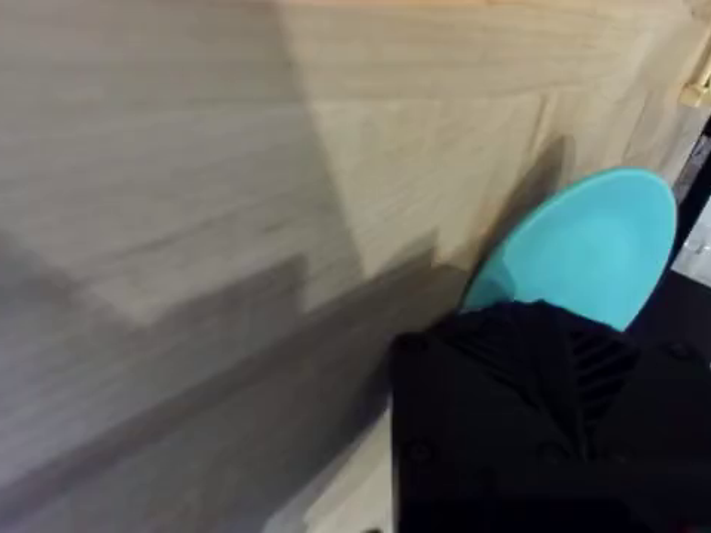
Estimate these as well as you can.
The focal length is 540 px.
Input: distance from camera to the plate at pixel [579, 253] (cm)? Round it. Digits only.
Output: 20
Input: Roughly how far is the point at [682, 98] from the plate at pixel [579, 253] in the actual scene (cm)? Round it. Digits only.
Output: 34
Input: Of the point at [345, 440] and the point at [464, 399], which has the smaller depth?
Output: point at [464, 399]
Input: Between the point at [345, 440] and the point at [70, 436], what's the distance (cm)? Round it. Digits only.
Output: 10
